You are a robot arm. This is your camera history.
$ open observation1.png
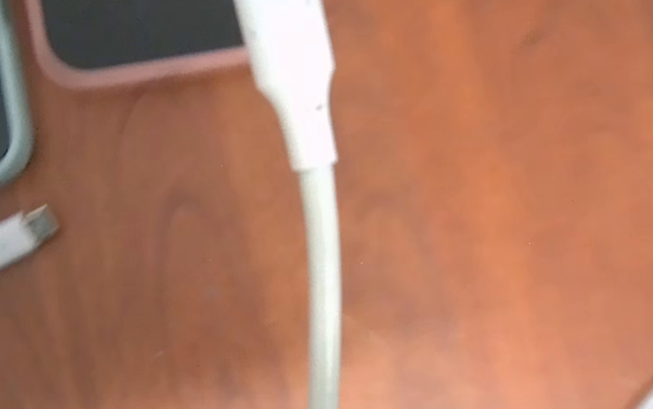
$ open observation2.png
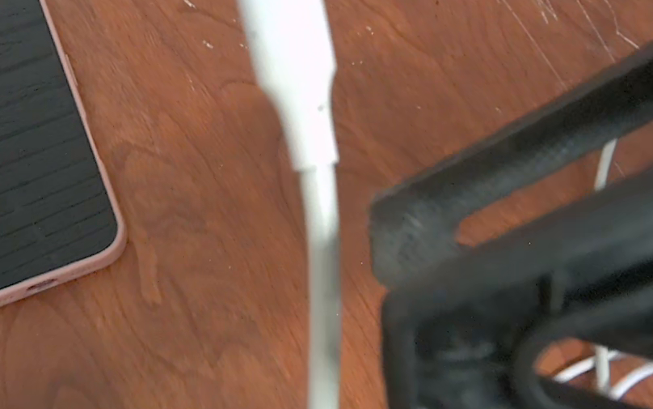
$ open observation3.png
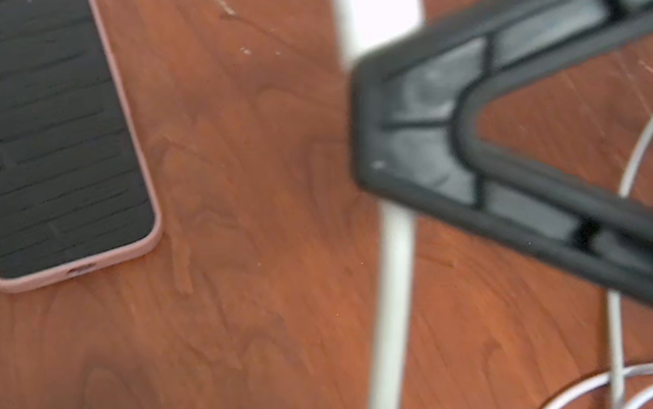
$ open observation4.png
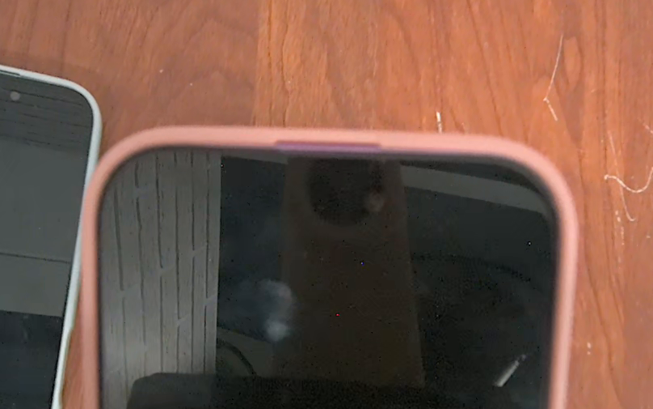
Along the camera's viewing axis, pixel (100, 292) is 81 mm out.
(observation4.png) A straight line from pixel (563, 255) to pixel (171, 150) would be 59 mm long.
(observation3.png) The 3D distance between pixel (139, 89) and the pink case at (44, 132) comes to 48 mm.
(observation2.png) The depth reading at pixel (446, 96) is 285 mm.
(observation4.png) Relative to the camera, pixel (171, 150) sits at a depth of 80 mm.
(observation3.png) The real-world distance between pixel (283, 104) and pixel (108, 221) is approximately 101 mm.
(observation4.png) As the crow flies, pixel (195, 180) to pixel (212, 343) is 23 mm.
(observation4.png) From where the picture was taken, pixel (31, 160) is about 199 mm away.
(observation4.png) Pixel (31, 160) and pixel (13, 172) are 7 mm apart.
